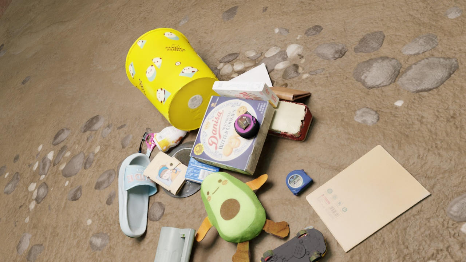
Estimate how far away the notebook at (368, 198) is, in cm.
72.2
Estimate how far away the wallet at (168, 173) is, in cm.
93.0
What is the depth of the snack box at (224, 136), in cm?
85.4
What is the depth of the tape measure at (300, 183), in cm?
79.3
